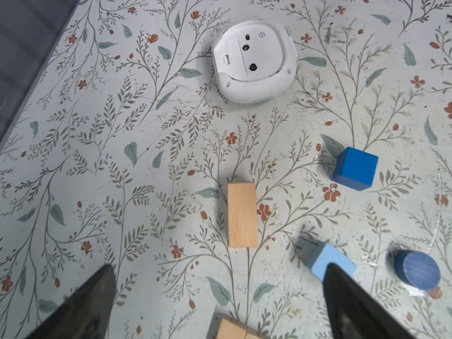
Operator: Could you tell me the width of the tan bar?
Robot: 1.2 in.
